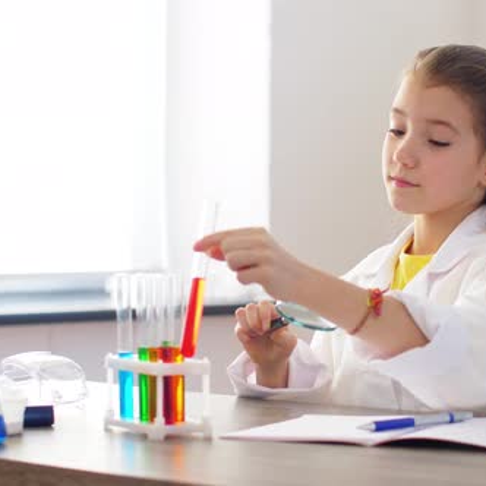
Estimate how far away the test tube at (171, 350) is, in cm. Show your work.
Opposite edges: (171, 275), (174, 425)
Real span: about 14.4 cm
Span in pixels = sqrt((174 - 171)^2 + (425 - 275)^2) = 150 px
Focal length: about 1990 px
Distance = focal length * real span / span in pixels = 1990 * 14.4 / 150 = 191.0 cm
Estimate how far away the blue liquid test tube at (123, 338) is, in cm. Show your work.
Opposite edges: (121, 273), (125, 420)
Real span: about 14.3 cm
Span in pixels = sqrt((125 - 121)^2 + (420 - 273)^2) = 147 px
Distance = focal length * real span / span in pixels = 1990 * 14.3 / 147 = 193.6 cm
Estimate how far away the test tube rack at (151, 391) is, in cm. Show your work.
Opposite edges: (106, 401), (209, 401)
Real span: about 9.8 cm
Span in pixels = 209 - 106 = 103 px
Distance = focal length * real span / span in pixels = 1990 * 9.8 / 103 = 189.3 cm
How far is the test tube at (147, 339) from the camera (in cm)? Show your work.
Opposite edges: (147, 274), (146, 422)
Real span: about 14.3 cm
Span in pixels = sqrt((147 - 146)^2 + (422 - 274)^2) = 148 px
Distance = focal length * real span / span in pixels = 1990 * 14.3 / 148 = 192.3 cm
